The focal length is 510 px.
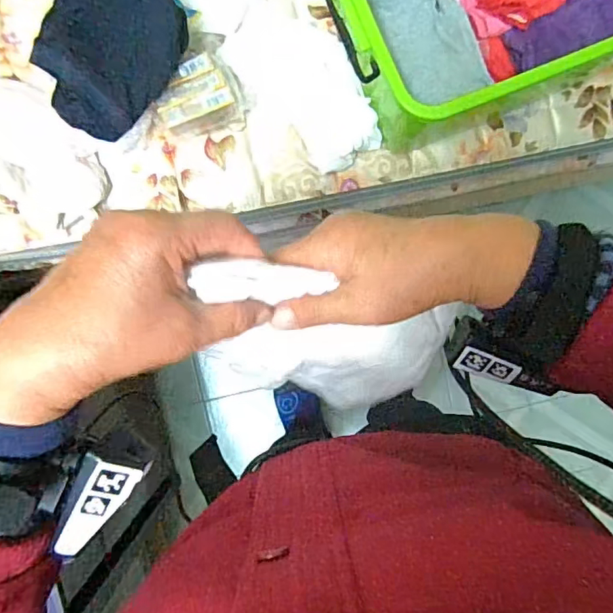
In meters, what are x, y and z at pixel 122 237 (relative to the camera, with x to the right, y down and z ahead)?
(-0.087, -0.032, 0.250)

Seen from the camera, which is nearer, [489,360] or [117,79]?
[489,360]

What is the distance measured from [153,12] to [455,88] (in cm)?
32.6

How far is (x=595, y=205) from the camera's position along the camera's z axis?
119.5 centimetres

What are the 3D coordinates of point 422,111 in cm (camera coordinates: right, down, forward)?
(11.2, -18.7, 48.9)

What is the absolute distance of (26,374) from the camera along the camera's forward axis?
0.236 meters

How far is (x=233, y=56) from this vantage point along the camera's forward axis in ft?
2.058

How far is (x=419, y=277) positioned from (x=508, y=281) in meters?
0.046

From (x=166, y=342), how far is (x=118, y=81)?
0.409 m

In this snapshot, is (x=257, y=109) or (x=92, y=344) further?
(x=257, y=109)

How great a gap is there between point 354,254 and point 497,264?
7.5 centimetres

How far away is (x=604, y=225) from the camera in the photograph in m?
1.214

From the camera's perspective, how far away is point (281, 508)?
0.279 metres

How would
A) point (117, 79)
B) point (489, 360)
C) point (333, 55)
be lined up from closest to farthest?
point (489, 360)
point (117, 79)
point (333, 55)

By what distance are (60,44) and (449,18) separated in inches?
16.14

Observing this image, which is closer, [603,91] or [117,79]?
[117,79]

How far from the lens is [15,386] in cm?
23.6

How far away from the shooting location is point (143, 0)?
542 mm

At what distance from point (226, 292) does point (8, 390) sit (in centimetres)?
11.0

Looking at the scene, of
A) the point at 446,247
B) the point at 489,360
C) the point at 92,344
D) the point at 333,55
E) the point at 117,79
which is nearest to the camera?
the point at 92,344

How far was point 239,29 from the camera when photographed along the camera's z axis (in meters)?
0.626

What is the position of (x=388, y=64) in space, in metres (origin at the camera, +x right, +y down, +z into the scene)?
(0.077, -0.226, 0.478)

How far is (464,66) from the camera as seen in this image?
54.7 cm
